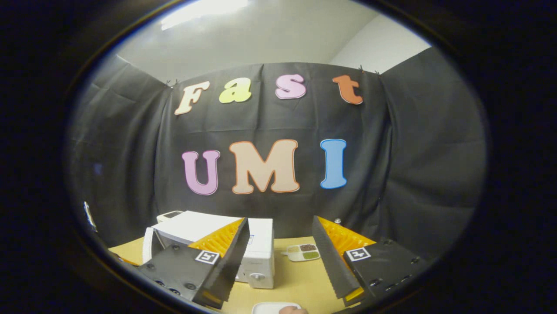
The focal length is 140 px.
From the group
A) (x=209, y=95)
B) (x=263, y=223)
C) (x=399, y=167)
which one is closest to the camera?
(x=263, y=223)

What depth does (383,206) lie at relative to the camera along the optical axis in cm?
71.4

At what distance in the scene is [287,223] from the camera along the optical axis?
709mm

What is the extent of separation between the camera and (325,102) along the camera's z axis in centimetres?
73.9

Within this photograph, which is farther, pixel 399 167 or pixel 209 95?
pixel 209 95

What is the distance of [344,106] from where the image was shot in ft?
2.419

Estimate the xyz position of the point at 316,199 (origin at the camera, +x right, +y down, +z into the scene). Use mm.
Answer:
(202, 246, 719)

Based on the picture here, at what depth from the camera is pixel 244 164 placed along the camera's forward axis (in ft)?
2.378

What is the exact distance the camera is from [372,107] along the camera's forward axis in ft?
2.367

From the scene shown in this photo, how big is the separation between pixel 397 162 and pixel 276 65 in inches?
42.43

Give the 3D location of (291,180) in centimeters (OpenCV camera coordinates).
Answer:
(6.3, 11.9, 72.0)

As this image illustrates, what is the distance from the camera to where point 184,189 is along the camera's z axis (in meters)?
0.707

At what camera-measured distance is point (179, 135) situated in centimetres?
73.4

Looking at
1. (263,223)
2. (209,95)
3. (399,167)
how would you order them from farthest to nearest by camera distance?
(209,95) > (399,167) > (263,223)

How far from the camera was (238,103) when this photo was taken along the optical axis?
754 mm

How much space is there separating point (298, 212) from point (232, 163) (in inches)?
18.47

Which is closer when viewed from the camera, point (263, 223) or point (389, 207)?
point (263, 223)

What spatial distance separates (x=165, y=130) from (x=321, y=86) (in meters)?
1.120

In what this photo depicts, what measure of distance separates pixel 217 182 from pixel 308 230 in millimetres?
605

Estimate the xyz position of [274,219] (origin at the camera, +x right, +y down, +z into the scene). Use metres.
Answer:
(-0.026, 0.367, 0.709)

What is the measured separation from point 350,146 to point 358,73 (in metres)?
0.682

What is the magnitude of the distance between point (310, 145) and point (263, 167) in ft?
0.925
